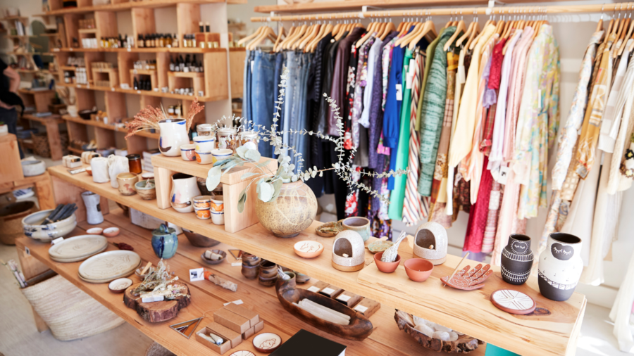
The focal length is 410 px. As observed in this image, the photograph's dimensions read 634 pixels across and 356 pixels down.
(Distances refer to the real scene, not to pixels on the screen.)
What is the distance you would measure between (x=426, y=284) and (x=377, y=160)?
185 centimetres

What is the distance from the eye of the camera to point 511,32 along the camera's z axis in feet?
7.94

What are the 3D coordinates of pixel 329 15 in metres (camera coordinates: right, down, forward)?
(0.09, -1.21, 3.06)

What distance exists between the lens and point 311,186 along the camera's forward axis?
3.33 m

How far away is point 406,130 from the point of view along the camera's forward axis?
109 inches

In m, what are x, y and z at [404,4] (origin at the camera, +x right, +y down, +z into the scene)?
(0.60, -1.19, 2.84)

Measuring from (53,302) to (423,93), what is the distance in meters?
2.46

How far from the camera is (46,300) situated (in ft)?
7.45

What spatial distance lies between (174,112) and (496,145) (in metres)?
3.33

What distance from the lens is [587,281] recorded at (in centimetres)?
249

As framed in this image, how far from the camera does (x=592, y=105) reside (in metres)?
2.19

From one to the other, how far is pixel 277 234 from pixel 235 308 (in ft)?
1.27

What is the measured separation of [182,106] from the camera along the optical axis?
14.3 ft

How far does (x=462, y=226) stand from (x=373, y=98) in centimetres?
122

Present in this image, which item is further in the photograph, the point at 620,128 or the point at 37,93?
the point at 37,93

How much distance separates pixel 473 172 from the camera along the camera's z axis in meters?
2.57

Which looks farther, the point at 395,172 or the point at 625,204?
the point at 625,204

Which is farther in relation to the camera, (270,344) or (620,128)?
(620,128)

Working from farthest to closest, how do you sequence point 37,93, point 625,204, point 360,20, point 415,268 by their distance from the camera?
1. point 37,93
2. point 360,20
3. point 625,204
4. point 415,268

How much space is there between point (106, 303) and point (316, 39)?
2251 millimetres

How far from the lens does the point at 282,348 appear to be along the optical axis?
1.24 meters

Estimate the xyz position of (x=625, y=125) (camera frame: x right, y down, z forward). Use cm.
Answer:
(158, -27, 211)

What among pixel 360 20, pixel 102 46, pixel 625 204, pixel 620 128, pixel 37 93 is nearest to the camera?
pixel 620 128
